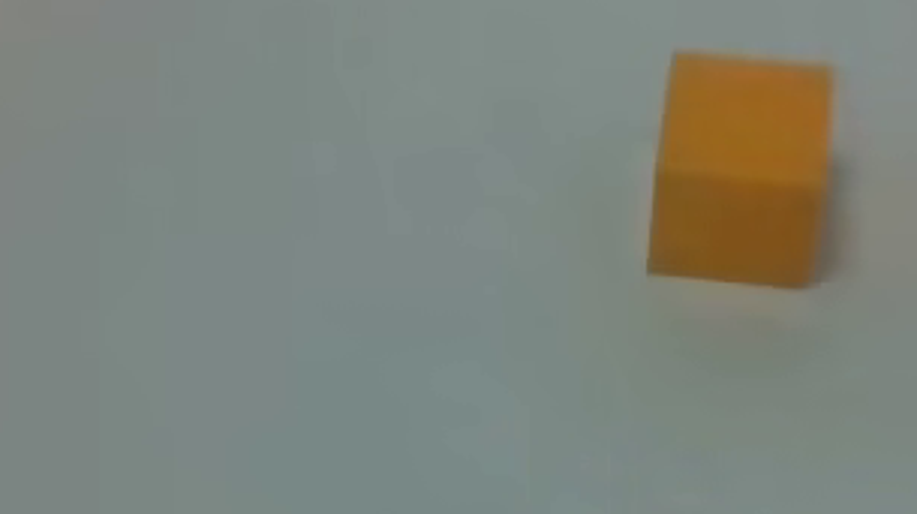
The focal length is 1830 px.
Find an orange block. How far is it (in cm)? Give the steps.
Location: (747, 121)
Endpoints: (732, 282), (753, 60)
Size in the image = √((753 − 732)² + (282 − 60)²) = 223 px
Actual size ≈ 5.5 cm
Depth = focal length × actual size ÷ size in the image = 1830 × 5.5 ÷ 223 = 45.1 cm
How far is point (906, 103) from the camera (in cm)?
51.4
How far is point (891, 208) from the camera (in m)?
0.489
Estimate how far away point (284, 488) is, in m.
0.433
